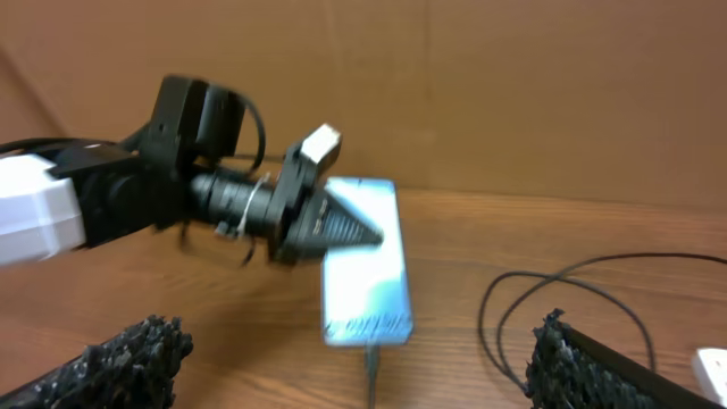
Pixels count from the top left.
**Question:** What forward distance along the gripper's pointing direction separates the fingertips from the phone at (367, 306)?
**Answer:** Roughly 16.7 centimeters.

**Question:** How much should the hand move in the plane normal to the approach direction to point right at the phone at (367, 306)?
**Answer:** 0.5 centimeters right and 13.0 centimeters down.

